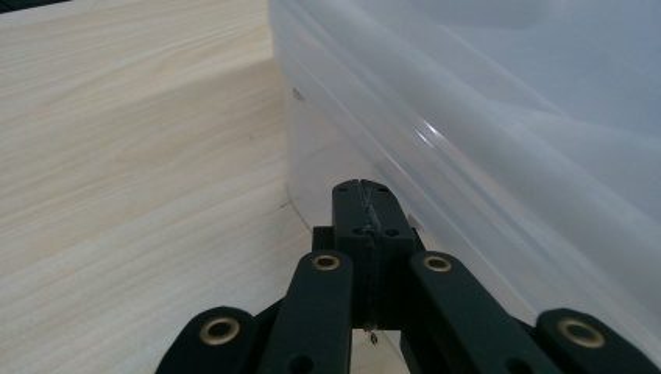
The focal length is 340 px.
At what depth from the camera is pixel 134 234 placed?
16.8 centimetres

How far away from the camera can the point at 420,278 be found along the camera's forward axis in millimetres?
70

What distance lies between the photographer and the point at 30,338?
0.456 feet

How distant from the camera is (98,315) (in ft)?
0.48

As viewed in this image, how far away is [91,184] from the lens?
18.2cm

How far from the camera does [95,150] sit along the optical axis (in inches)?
7.70

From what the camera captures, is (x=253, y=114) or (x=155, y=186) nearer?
(x=155, y=186)

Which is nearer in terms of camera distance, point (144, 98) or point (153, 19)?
point (144, 98)

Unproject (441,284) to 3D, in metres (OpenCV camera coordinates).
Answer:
(0.022, 0.019, 0.067)

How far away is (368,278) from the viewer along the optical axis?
0.271ft

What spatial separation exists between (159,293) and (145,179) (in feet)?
0.22

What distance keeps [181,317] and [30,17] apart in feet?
0.89

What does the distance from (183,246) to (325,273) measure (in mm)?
120

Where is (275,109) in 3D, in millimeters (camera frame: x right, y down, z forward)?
(-37, -52, 226)

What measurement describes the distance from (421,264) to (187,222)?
13.7 centimetres

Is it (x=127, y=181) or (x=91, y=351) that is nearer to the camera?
(x=91, y=351)

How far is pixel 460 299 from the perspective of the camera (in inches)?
2.47
